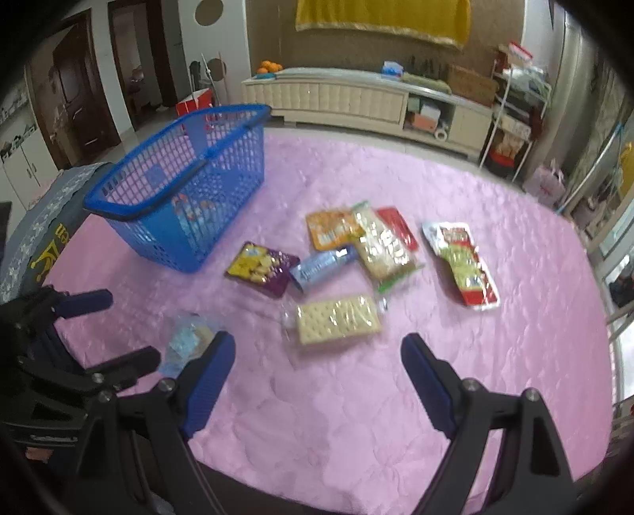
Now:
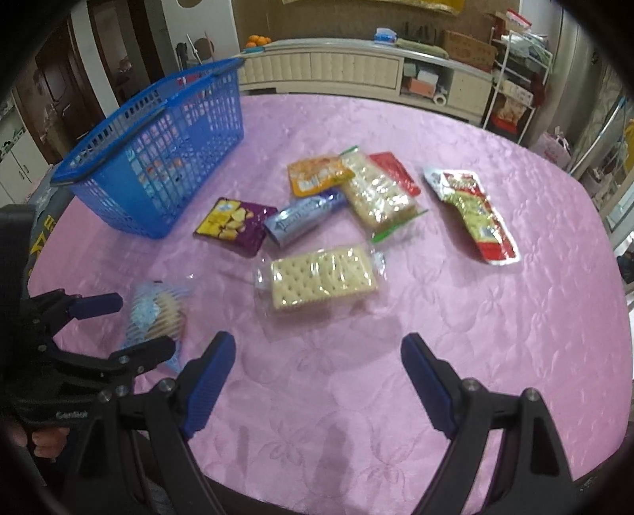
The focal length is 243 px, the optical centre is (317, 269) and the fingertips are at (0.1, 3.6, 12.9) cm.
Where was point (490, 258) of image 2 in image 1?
[474, 303]
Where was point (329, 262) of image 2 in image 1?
[344, 307]
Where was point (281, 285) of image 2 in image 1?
[306, 326]
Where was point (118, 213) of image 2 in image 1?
[154, 247]
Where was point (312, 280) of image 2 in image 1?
[330, 322]
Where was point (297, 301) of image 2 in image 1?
[319, 339]
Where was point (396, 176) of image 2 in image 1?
[399, 231]
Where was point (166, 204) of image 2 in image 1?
[199, 243]
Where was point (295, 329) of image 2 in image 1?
[316, 361]
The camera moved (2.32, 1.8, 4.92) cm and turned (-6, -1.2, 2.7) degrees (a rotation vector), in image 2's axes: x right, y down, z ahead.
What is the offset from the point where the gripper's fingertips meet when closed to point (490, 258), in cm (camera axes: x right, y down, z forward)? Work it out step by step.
In image 1: (474, 303)
Lens distortion: too large to triangulate
Estimated depth ≈ 19.2 cm
Right of the camera ≈ 16.8 cm
Down from the camera ≈ -1.1 cm
Offset = (right, down, depth) − fingertips = (16.8, -1.1, 19.2) − (0.1, 3.6, 12.9) = (16.7, -4.7, 6.3) cm
Between the fingers? no
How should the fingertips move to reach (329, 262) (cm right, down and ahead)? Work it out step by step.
In image 1: (344, 307)
Lens distortion: small
Without the rotation = (344, 307) rotated by (6, 1.2, -2.7) degrees = (350, 280)
Disparity in x = 350 − 329 = 21 px
Pixels from centre = 350 − 317 = 33 px
Depth = (focal length × move right − pixels from centre × move ahead) ÷ disparity = (243 × 2.32 − 33 × 4.92) ÷ 21 = (563.76 − 162.36) ÷ 21 = 401.4 ÷ 21 = 19.1 cm
Right of the camera = (x − centre x) × depth ÷ focal length = (329 − 317) × 19.1 ÷ 243 = 0.9 cm
Down from the camera = (y − centre y) × depth ÷ focal length = (262 − 269) × 19.1 ÷ 243 = -0.6 cm
Offset = (right, down, depth) − fingertips = (0.9, -0.6, 19.1) − (0.1, 3.6, 12.9) = (0.8, -4.2, 6.2) cm
Between the fingers? no
